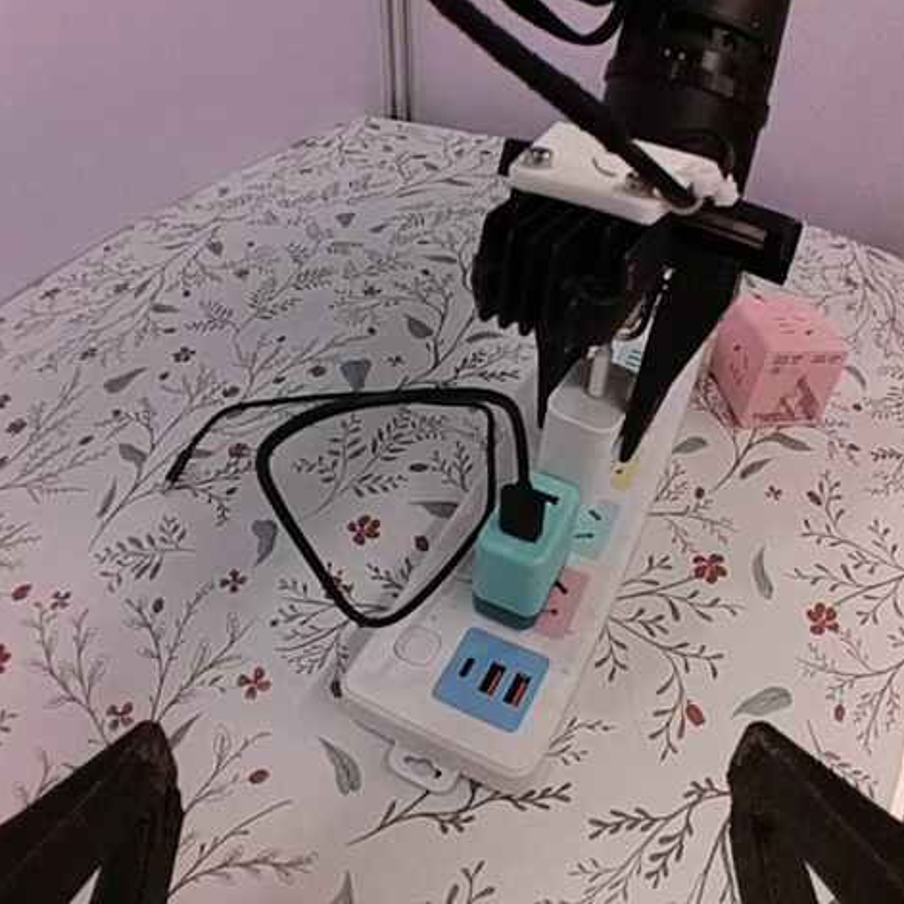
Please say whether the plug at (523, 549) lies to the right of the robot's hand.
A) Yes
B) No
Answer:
A)
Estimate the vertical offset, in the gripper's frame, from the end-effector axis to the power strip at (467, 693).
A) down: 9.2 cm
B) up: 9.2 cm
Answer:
A)
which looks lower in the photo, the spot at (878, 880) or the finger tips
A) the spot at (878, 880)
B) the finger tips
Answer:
A)
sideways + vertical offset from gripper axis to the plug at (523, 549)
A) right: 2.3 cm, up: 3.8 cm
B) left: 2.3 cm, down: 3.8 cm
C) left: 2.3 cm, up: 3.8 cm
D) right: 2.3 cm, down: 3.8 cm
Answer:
D)
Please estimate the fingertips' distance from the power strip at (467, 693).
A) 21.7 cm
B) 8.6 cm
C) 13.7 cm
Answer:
C)
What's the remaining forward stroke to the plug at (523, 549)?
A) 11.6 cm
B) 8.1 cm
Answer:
A)
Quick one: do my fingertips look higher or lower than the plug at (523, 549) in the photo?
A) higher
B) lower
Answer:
B)
